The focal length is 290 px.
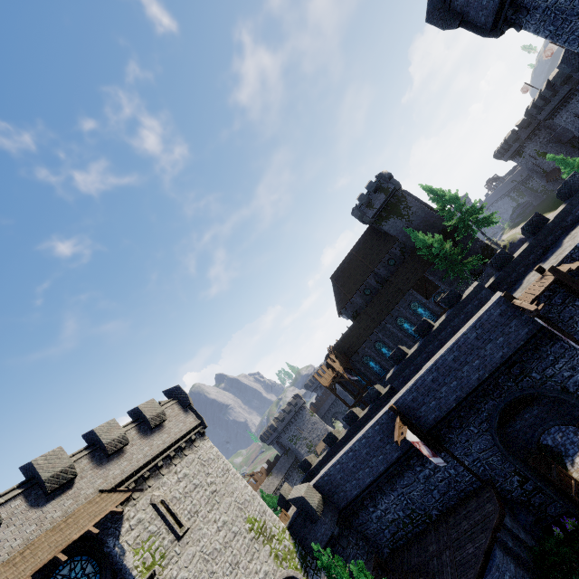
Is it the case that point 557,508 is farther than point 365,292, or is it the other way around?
point 365,292

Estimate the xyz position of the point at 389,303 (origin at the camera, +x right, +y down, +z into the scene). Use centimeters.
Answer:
(1497, 210, 4334)

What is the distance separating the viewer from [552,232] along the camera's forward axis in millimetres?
18797

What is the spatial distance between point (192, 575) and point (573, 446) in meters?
25.3

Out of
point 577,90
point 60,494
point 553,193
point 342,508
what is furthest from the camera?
point 553,193

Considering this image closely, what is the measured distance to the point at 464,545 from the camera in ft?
53.0

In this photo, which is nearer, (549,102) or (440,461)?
(440,461)

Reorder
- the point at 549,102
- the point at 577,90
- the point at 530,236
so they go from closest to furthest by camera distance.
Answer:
the point at 530,236 < the point at 577,90 < the point at 549,102

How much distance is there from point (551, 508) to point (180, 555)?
21.3 meters

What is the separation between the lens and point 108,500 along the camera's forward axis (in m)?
14.6

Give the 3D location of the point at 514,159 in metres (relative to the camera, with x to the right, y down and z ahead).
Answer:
(49.46, -28.56, 63.69)

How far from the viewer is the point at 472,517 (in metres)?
17.0

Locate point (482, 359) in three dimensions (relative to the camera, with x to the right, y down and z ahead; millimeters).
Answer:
(11624, 4219, 17422)

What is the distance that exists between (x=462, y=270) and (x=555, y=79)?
96.0ft

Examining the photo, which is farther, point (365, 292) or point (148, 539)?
point (365, 292)

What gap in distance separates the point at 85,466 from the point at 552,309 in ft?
89.3

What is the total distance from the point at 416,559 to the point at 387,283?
3249 cm

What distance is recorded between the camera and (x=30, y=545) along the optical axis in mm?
12258

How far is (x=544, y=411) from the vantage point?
17641 millimetres

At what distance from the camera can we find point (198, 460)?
20.0m

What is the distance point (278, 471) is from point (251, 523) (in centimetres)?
5029

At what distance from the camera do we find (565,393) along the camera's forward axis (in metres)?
16.3

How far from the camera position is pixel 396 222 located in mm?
44844
